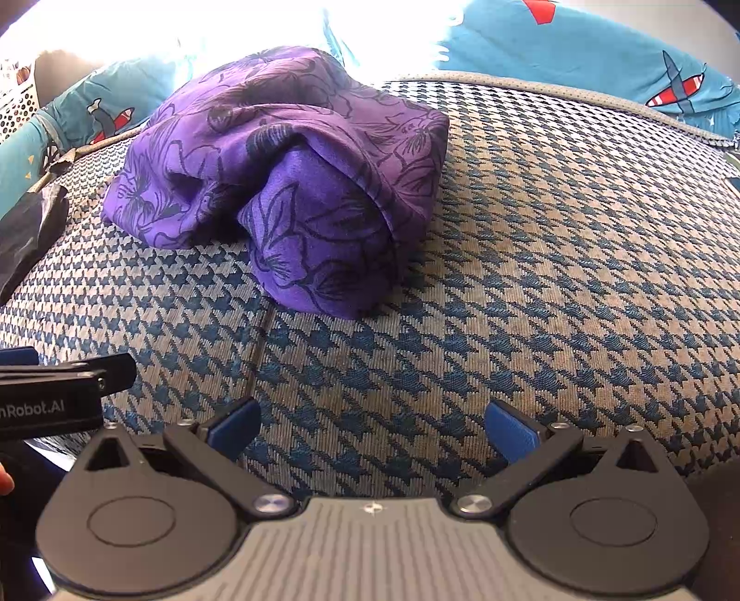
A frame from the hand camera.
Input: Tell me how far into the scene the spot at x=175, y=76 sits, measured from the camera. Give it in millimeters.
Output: 433 mm
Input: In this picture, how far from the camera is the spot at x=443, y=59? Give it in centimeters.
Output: 41.2 cm
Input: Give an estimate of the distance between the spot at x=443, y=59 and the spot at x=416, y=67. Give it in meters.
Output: 0.046 m
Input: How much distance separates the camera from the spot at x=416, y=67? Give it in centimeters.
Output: 42.7 cm
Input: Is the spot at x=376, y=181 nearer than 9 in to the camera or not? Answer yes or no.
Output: yes
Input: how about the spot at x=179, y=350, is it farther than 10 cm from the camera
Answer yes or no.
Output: yes
